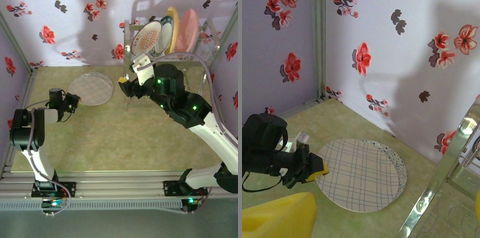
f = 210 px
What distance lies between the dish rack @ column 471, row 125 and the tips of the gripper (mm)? 205 mm.
